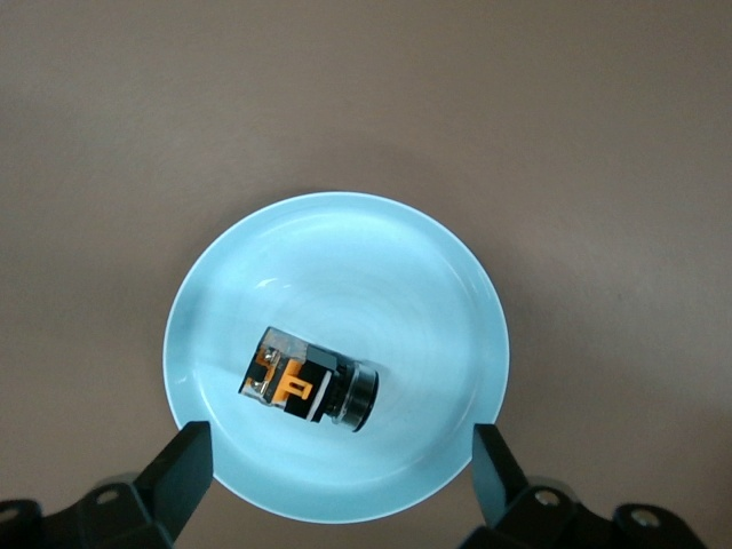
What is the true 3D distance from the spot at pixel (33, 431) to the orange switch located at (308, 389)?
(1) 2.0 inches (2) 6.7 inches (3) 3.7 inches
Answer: (2)
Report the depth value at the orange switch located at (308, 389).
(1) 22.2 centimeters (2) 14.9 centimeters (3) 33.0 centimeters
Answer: (1)
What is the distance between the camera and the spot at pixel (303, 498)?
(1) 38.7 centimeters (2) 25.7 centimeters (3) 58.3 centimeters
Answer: (2)
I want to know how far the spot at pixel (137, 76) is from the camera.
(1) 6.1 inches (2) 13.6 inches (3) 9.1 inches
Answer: (3)
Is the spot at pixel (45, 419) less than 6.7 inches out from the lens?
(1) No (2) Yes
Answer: (1)
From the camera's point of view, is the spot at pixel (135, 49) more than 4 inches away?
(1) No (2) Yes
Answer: (2)
